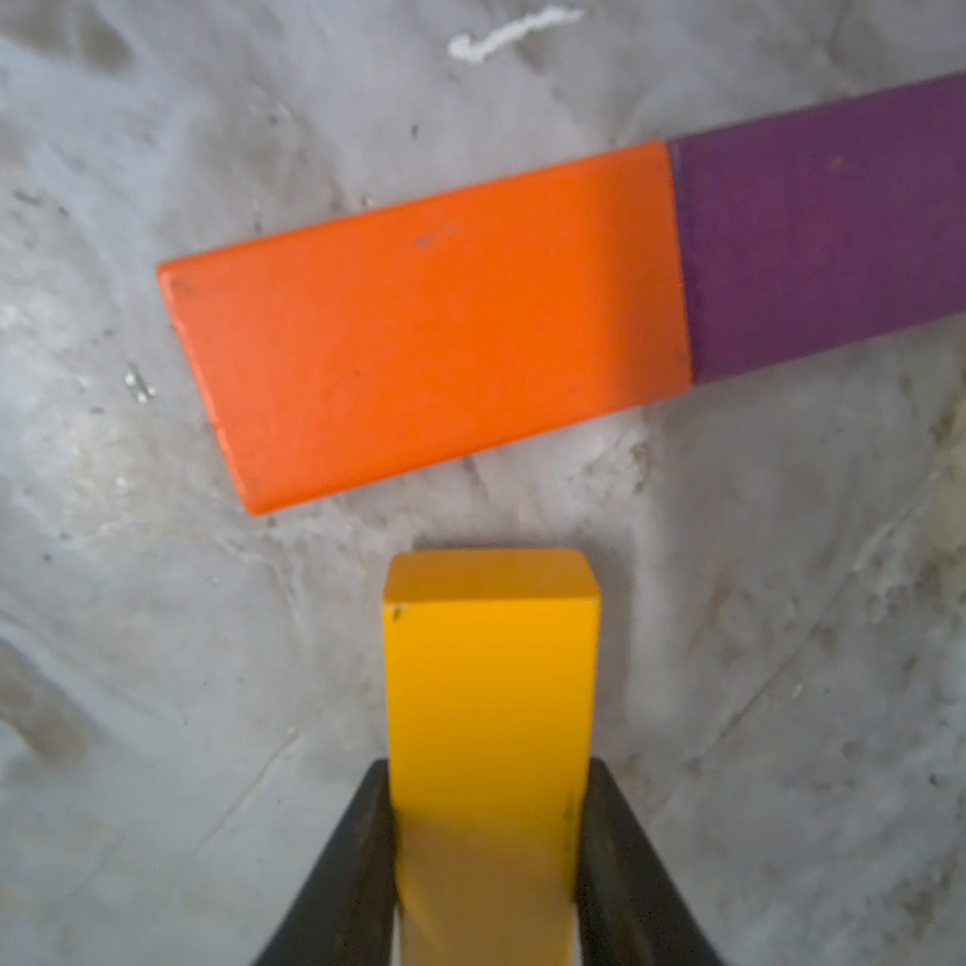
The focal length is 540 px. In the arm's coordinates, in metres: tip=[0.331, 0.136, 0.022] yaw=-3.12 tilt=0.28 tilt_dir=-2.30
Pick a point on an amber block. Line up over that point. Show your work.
Amber block: at (489, 710)
Spot straight below the gripper: (492, 788)
Error right in the picture ≈ -0.003 m
Error up in the picture ≈ 0.025 m
Picture right, in the arm's axes = (cos(yaw), sin(yaw)) = (cos(-3.12), sin(-3.12)) = (-1.000, -0.022)
Picture up, in the arm's axes = (-sin(yaw), cos(yaw)) = (0.022, -1.000)
Move = error right * picture right + error up * picture up = -0.003 * (-1.000, -0.022) + 0.025 * (0.022, -1.000) = (0.004, -0.025) m
Target = tip + move = (0.331, 0.136) + (0.004, -0.025) = (0.335, 0.111) m
Length of the move = sqrt(0.004^2 + (-0.025)^2) = 0.025 m
Lined up to begin with (within 0.02 m)? 0.025 >= 0.02, so no
